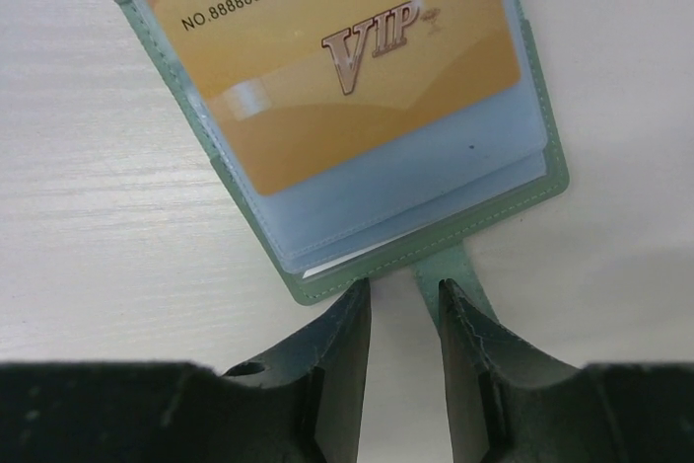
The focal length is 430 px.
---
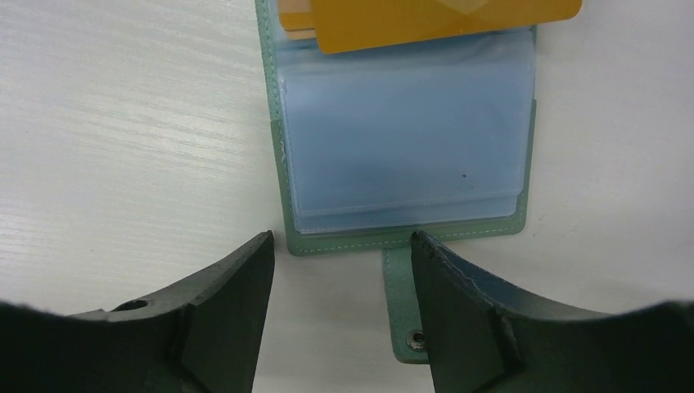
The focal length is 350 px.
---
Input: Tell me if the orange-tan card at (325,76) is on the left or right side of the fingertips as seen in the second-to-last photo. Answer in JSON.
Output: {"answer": "left"}
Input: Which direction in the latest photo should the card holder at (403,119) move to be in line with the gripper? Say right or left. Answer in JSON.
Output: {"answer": "left"}
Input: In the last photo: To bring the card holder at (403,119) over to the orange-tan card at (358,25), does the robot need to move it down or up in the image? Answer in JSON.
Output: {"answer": "up"}
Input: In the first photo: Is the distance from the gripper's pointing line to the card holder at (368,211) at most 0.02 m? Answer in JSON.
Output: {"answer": false}
